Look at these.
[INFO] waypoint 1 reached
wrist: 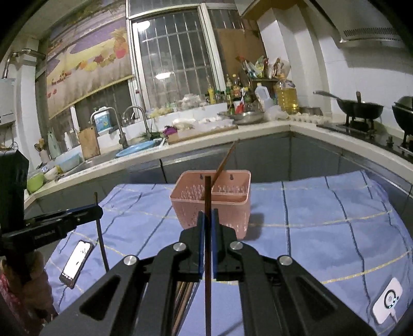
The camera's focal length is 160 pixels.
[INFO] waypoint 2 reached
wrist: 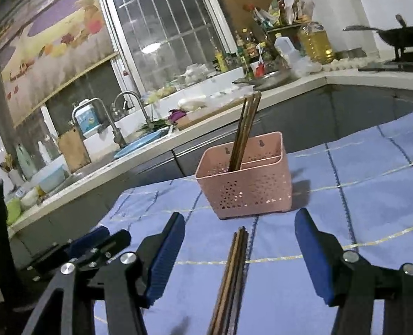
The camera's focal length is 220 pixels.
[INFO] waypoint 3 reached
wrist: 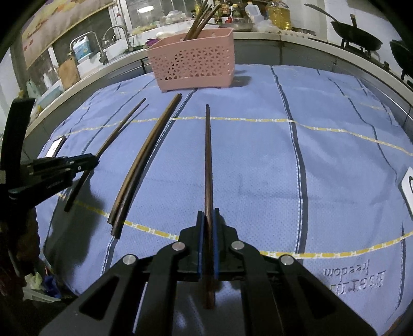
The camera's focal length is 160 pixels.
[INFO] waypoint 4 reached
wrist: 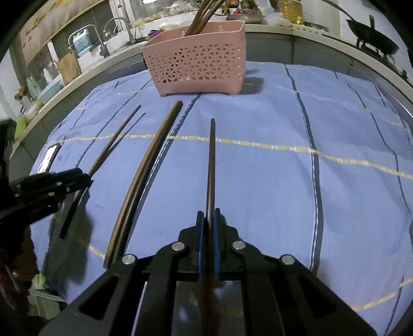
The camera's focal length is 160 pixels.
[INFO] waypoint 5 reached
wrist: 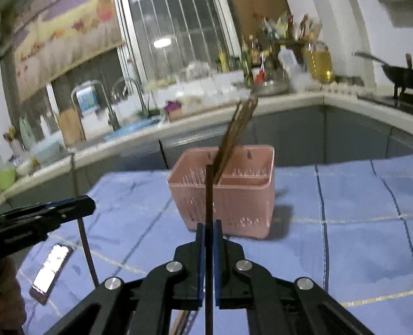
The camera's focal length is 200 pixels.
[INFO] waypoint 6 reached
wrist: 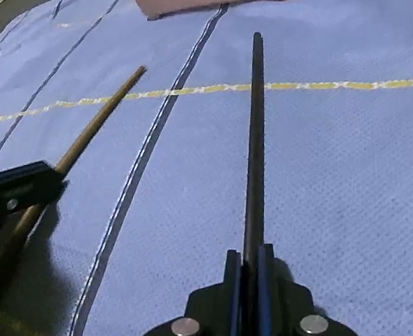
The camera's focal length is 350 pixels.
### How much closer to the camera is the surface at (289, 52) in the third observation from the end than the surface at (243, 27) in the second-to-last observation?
534 mm

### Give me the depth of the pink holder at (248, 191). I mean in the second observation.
Around 376 mm

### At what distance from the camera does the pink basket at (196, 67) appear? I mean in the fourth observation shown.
Around 197 mm

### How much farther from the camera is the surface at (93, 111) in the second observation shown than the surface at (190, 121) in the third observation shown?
1056 mm

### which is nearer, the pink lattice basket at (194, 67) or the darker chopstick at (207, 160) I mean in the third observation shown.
The darker chopstick

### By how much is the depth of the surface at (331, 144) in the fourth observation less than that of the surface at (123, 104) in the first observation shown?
992 mm

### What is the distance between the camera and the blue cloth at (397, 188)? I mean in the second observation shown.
Around 266 mm

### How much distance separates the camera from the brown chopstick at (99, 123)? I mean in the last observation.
Around 219 mm

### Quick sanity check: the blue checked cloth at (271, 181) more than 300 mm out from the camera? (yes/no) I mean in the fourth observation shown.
No

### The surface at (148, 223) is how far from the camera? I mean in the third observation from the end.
Around 134 mm

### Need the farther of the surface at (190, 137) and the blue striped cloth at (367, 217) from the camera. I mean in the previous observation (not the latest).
The surface at (190, 137)

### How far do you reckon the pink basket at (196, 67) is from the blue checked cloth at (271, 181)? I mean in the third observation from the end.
Around 193 mm

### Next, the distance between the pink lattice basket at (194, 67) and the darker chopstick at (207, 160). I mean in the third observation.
Around 200 mm

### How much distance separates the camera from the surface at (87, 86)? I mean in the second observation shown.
Around 1282 mm

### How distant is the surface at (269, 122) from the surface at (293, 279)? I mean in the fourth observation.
Around 172 mm

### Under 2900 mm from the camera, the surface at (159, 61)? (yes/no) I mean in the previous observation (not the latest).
Yes

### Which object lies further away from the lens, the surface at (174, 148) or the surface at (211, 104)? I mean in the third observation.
The surface at (211, 104)

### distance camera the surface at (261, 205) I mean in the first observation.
Around 412 mm

